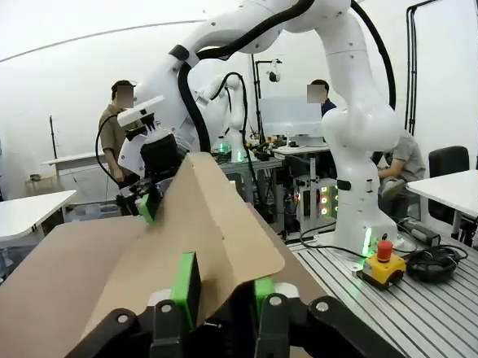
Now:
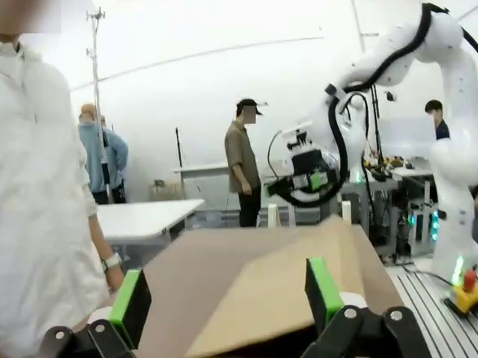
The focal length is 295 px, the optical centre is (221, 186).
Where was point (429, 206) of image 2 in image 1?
[315, 182]
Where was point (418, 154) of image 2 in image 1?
[301, 132]
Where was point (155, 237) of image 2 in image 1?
[23, 236]
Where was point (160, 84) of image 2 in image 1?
[35, 70]
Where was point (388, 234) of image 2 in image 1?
[275, 212]
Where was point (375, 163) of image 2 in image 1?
[257, 143]
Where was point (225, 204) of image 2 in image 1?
[105, 195]
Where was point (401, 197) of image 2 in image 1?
[285, 175]
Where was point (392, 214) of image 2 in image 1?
[278, 192]
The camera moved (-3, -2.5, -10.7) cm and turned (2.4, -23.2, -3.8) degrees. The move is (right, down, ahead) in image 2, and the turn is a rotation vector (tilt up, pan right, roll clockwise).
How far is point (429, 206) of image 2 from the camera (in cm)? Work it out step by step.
In image 1: (315, 182)
Lens distortion: too large to triangulate
Depth by eye ≈ 212.8 cm
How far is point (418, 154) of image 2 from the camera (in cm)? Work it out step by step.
In image 1: (301, 132)
Lens distortion: too large to triangulate
Depth by eye ≈ 211.3 cm
